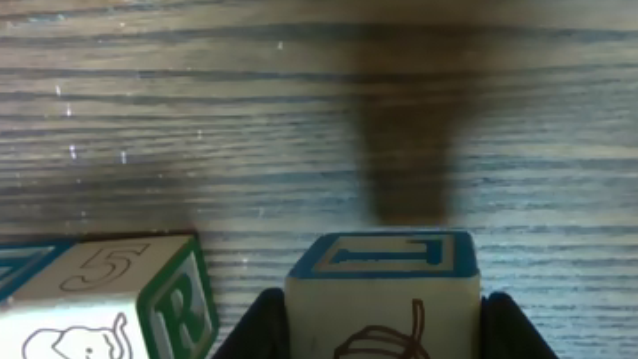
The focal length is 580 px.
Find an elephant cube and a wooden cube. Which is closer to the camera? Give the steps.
Elephant cube: at (112, 319), depth ~ 11.5 cm
Wooden cube: at (381, 288), depth ~ 8.3 cm
Comparison: 8.3 < 11.5
Answer: wooden cube
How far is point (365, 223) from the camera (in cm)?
13.8
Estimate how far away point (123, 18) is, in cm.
12.9
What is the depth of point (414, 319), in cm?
8.3
